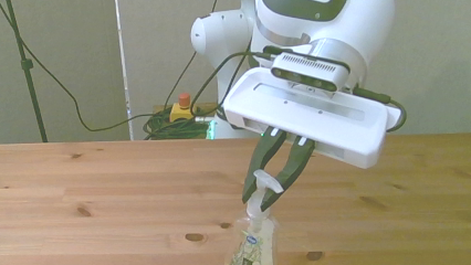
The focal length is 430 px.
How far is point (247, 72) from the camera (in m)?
0.574
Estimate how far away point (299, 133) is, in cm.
51.3
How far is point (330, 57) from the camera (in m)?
0.519
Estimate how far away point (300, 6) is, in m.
0.542
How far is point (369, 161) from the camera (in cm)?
48.3
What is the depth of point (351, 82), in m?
0.520
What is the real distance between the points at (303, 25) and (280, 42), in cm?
4.4
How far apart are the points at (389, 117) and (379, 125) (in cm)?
2.1
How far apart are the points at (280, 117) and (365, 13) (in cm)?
17.1
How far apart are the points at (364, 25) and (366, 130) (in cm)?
14.7
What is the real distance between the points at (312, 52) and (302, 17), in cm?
5.1
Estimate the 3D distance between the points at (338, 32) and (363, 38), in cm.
3.0
